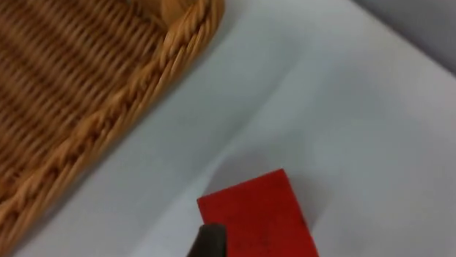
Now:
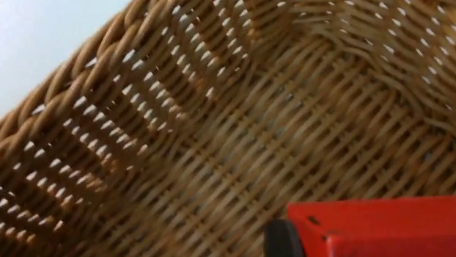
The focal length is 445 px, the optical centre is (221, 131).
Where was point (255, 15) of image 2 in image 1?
out of view
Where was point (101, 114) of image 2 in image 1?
out of view
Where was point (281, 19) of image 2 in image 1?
out of view
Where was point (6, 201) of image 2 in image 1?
out of view
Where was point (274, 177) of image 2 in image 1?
[1, 16]
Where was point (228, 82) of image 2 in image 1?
out of view
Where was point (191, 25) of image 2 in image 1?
out of view
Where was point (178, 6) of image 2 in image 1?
out of view
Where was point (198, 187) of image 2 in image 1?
out of view
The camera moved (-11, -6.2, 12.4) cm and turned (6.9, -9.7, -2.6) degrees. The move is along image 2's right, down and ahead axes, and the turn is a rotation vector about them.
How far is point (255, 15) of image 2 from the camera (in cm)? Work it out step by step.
Match in image 1: out of view, so can't triangulate
Estimated depth ≈ 19.0 cm
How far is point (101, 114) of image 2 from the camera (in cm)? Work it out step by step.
Match in image 1: out of view, so can't triangulate
Estimated depth ≈ 17.7 cm
